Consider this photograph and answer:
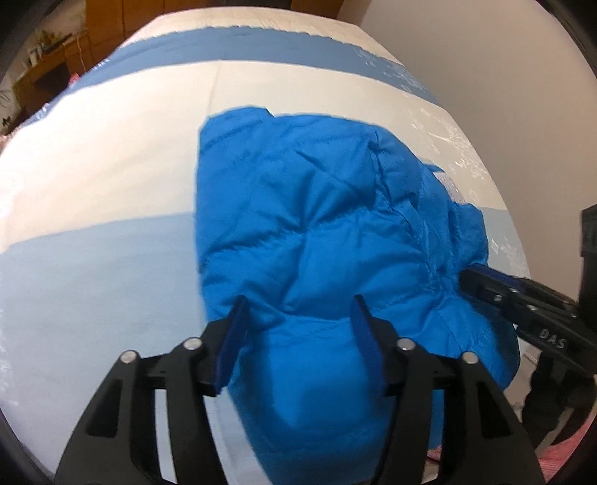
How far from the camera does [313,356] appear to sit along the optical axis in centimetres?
9.8

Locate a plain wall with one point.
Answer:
(504, 75)

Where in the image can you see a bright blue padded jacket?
[317, 231]

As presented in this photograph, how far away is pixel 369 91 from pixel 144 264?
0.477m

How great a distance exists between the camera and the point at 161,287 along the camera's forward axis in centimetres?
14.6

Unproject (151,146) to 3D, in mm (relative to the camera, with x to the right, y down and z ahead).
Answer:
(-174, -116, 213)

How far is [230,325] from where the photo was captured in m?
0.085

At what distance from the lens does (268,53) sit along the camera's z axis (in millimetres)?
362

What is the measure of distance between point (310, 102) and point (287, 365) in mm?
349

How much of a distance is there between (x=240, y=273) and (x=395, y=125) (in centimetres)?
38.0

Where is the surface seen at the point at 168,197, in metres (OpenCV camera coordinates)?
(-0.126, -0.046, 0.194)

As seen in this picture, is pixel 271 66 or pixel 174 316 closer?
pixel 174 316

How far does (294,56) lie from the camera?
14.83 inches

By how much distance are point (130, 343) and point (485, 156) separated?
76.3 centimetres

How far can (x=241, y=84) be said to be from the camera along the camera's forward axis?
0.964ft

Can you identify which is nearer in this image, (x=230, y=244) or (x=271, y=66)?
(x=230, y=244)

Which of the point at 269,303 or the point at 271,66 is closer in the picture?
the point at 269,303

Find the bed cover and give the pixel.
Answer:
(93,168)

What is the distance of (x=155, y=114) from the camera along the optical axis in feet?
0.772

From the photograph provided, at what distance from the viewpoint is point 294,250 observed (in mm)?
119
